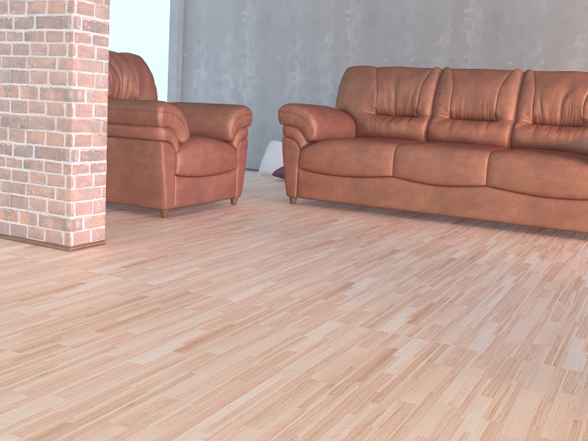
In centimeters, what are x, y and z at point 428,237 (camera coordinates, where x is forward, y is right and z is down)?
(363, 70, 9)

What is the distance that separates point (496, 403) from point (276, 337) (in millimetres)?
633

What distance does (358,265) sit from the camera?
2.89m

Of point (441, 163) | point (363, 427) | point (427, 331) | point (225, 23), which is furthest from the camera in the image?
point (225, 23)

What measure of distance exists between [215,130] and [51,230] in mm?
1538

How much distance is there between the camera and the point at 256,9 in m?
6.47

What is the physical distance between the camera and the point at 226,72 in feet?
22.0

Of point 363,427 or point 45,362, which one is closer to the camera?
point 363,427

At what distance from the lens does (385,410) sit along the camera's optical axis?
152 cm

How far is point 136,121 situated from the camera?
12.0ft

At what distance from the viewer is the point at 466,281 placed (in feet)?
8.91

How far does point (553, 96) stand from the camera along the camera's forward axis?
4390mm

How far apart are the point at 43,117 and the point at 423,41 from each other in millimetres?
3741

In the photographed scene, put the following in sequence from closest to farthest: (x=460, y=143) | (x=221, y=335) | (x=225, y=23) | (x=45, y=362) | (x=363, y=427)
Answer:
(x=363, y=427) < (x=45, y=362) < (x=221, y=335) < (x=460, y=143) < (x=225, y=23)

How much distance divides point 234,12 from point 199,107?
8.32ft

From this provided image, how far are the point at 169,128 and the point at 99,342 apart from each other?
2025mm

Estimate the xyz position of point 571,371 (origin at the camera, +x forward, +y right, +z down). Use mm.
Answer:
(1806, 714, 389)

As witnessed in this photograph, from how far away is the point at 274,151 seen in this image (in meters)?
6.25

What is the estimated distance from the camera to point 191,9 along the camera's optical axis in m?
6.80

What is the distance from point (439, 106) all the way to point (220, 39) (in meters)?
2.78

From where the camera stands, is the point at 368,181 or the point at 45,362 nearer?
the point at 45,362

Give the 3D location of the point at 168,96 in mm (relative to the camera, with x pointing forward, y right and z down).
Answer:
(6946, -1248, -1230)

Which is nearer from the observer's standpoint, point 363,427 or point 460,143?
point 363,427
